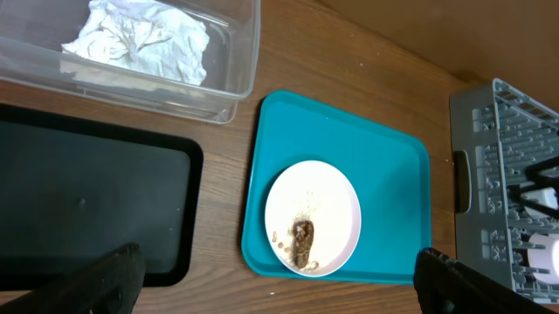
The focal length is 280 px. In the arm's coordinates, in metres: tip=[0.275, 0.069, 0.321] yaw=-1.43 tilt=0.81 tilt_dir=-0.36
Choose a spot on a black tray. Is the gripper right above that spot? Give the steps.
Black tray: pixel (100, 179)
Where the gripper would land: (170, 231)
Error right in the picture ~ -0.090 m
Error up in the picture ~ 0.063 m
Picture right, in the arm's axes = (cos(yaw), sin(yaw)) = (cos(-1.43), sin(-1.43)) = (0.140, -0.990)
Picture up, in the arm's axes = (-sin(yaw), cos(yaw)) = (0.990, 0.140)
Move = error right * picture right + error up * picture up = -0.090 * (0.140, -0.990) + 0.063 * (0.990, 0.140) = (0.050, 0.098) m
Goal = tip + move = (0.275, 0.069) + (0.050, 0.098) = (0.325, 0.167) m
Distance to move = sqrt(0.050**2 + 0.098**2) = 0.110 m
Lined up (within 0.02 m)? 0.110 >= 0.02, so no
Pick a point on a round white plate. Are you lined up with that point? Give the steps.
Round white plate: pixel (313, 191)
Where the gripper would land: (170, 231)
Error right in the picture ~ 0.222 m
Error up in the picture ~ 0.067 m
Picture right, in the arm's axes = (cos(yaw), sin(yaw)) = (cos(-1.43), sin(-1.43)) = (0.140, -0.990)
Picture up, in the arm's axes = (-sin(yaw), cos(yaw)) = (0.990, 0.140)
Move = error right * picture right + error up * picture up = 0.222 * (0.140, -0.990) + 0.067 * (0.990, 0.140) = (0.097, -0.210) m
Goal = tip + move = (0.275, 0.069) + (0.097, -0.210) = (0.372, -0.141) m
Distance to move = sqrt(0.097**2 + (-0.210)**2) = 0.231 m
Lined up (within 0.02 m)? 0.231 >= 0.02, so no
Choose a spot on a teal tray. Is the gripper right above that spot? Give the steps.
Teal tray: pixel (307, 131)
Where the gripper would land: (170, 231)
Error right in the picture ~ 0.218 m
Error up in the picture ~ 0.175 m
Picture right, in the arm's axes = (cos(yaw), sin(yaw)) = (cos(-1.43), sin(-1.43)) = (0.140, -0.990)
Picture up, in the arm's axes = (-sin(yaw), cos(yaw)) = (0.990, 0.140)
Move = error right * picture right + error up * picture up = 0.218 * (0.140, -0.990) + 0.175 * (0.990, 0.140) = (0.204, -0.191) m
Goal = tip + move = (0.275, 0.069) + (0.204, -0.191) = (0.479, -0.122) m
Distance to move = sqrt(0.204**2 + (-0.191)**2) = 0.279 m
Lined up (within 0.02 m)? 0.279 >= 0.02, so no
